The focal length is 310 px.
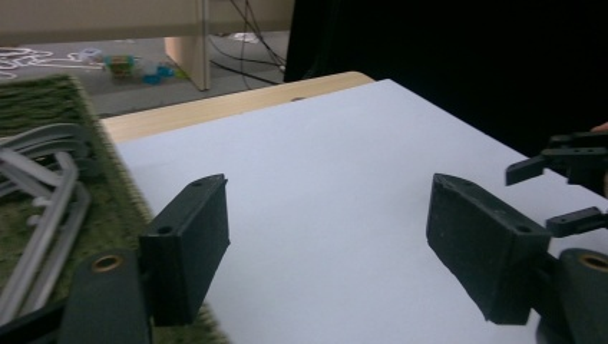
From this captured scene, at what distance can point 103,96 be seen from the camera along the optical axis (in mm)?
1622

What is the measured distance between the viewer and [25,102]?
28.1cm

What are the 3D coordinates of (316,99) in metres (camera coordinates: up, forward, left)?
(0.139, 0.597, -0.023)

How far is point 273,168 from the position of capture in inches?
16.69

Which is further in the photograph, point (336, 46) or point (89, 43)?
point (89, 43)

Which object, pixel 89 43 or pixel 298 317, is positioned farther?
pixel 89 43

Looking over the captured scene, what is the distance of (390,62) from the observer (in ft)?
4.173

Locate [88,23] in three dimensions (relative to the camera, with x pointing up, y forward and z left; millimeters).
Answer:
(649, 1346, 943)

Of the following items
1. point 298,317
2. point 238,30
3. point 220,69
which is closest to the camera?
point 298,317

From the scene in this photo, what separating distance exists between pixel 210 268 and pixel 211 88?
1894 mm

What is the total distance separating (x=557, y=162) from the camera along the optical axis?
0.312 m

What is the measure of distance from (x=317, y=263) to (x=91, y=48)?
237.2cm

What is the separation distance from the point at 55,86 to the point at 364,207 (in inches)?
13.87

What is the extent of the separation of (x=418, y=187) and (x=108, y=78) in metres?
1.933

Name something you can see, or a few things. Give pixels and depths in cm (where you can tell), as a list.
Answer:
- white table [323, 187]: 41.3 cm
- hangers [42, 187]

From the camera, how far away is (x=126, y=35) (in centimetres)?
146.9

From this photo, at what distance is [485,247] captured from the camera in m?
0.076

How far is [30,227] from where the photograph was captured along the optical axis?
28.9cm
